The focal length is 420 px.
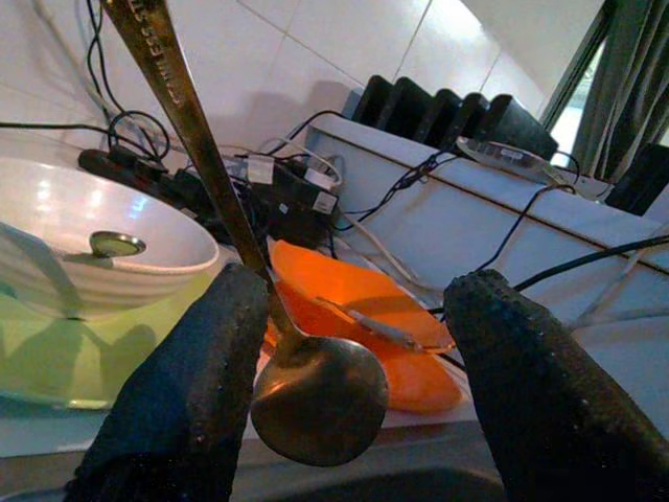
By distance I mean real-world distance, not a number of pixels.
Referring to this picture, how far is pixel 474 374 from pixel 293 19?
0.829 m

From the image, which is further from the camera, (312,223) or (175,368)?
(312,223)

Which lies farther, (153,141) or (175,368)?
(153,141)

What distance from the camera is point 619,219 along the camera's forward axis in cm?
39.6

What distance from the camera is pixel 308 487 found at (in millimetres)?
233

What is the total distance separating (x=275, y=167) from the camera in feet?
2.305

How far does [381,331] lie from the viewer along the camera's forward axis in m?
0.291

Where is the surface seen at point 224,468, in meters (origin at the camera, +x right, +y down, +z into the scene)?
(-0.017, 0.034, 0.065)

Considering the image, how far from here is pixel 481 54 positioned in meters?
1.014

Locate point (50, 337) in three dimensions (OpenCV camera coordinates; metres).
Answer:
(-0.156, 0.049, 0.231)

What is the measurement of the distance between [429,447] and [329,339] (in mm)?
228

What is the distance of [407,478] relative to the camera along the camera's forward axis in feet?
0.930

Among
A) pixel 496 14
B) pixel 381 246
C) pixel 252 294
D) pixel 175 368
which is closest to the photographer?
pixel 175 368

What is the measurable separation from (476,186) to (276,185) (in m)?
0.320

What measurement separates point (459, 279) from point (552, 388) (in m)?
0.039

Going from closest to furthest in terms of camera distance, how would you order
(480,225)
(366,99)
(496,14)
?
1. (480,225)
2. (366,99)
3. (496,14)

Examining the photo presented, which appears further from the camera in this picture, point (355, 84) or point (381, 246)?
point (355, 84)

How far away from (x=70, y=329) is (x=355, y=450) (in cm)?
20.0

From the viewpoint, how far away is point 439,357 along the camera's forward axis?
0.467 m

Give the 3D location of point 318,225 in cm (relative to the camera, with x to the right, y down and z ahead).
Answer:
(-2.4, -3.8, 70.3)

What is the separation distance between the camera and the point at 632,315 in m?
0.382

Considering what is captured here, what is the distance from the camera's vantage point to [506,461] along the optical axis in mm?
75
